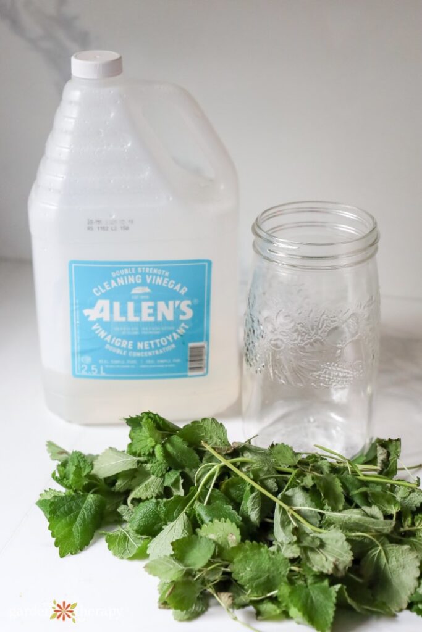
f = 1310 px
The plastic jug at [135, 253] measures 147 millimeters across.
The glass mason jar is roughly 97 millimeters across.
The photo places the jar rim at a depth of 995 millimeters.
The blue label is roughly 100 millimeters across.
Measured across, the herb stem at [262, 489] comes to 3 millimeters.
